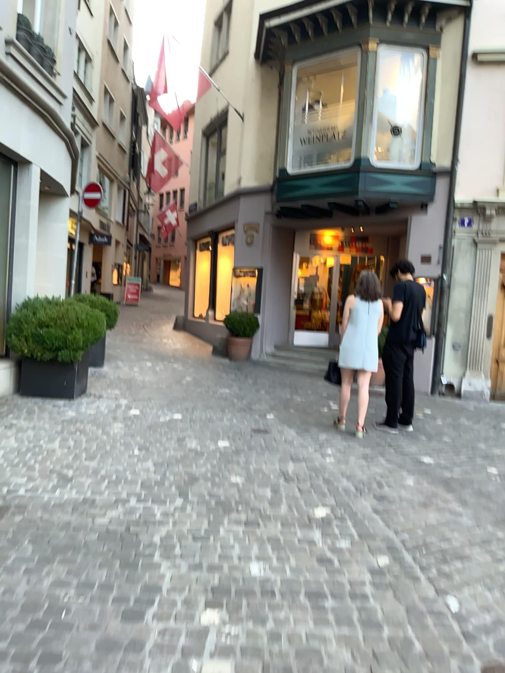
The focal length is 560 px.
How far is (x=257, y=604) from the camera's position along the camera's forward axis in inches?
95.0

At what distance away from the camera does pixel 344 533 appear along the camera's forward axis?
3221 mm

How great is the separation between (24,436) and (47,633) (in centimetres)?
265

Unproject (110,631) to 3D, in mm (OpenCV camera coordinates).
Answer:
(-539, 1153, 2154)

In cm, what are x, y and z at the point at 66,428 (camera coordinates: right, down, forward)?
(-159, 85, 483)

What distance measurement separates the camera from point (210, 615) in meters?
2.31

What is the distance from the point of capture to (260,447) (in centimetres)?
486

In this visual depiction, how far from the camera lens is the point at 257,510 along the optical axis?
3479 millimetres

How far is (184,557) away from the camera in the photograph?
2783 millimetres

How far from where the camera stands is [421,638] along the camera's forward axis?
7.37 ft

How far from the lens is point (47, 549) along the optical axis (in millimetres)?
2752

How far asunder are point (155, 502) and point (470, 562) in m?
1.82

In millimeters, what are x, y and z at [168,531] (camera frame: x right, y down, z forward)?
(-453, 1101, 3074)

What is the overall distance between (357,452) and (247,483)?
1391mm

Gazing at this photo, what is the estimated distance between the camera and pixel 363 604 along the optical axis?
2.48 meters
